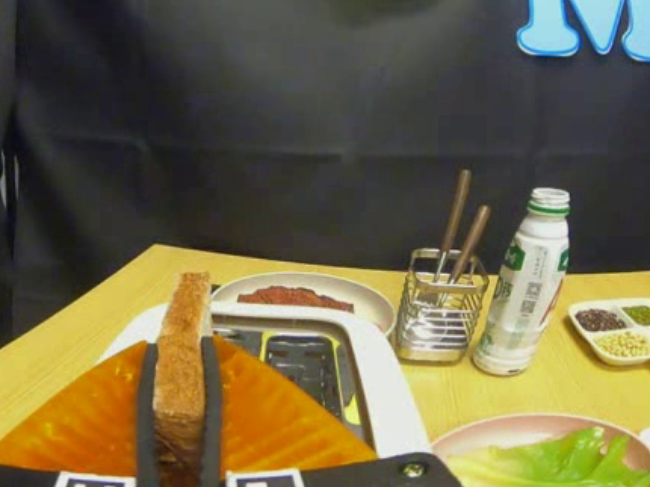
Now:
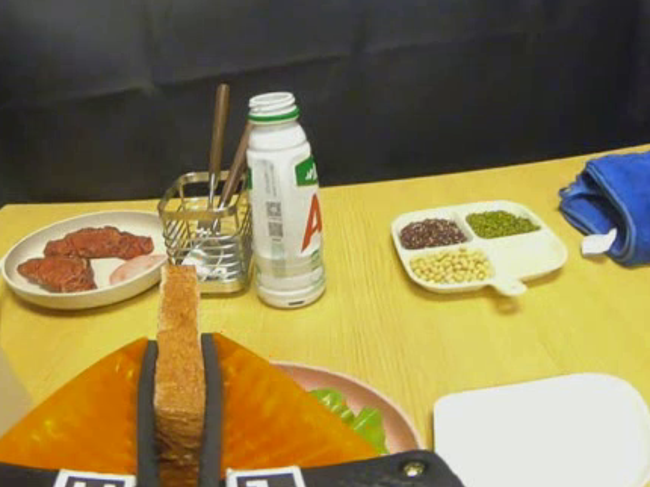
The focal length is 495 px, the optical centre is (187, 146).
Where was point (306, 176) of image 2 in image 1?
[560, 263]
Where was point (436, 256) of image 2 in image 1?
[612, 337]
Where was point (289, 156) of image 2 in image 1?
[558, 245]
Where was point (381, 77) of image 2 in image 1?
[549, 176]
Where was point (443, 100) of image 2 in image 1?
[591, 204]
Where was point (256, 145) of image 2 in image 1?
[533, 232]
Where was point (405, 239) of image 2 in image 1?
[582, 323]
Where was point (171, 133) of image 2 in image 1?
[358, 205]
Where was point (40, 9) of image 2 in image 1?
[247, 51]
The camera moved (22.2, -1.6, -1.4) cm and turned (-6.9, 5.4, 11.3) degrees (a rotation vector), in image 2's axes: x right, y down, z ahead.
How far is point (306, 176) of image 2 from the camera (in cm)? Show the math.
In image 1: (560, 263)
Lens distortion: too large to triangulate
Estimated depth ≈ 39.6 cm
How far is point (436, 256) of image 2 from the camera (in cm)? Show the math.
In image 1: (612, 337)
Lens distortion: too large to triangulate
Estimated depth ≈ 43.6 cm
